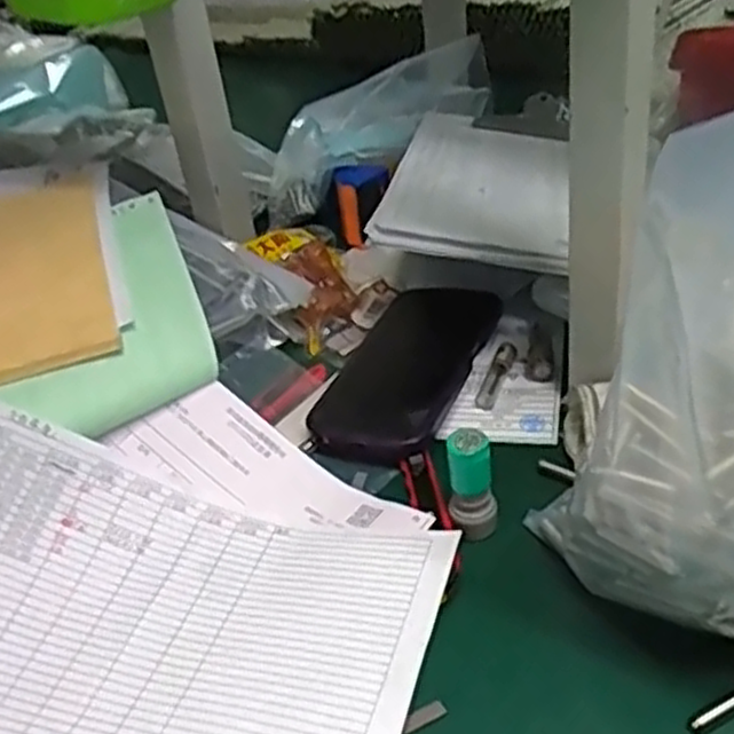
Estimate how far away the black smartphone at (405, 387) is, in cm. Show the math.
Edges: (468, 289), (347, 459)
Actual span across the view ~ 13.4 cm
Span in pixels = sqrt((468 - 347)**2 + (459 - 289)**2) = 209 px
Focal length ~ 860 px
Distance = focal length * actual span / span in pixels = 860 * 13.4 / 209 = 55.1 cm
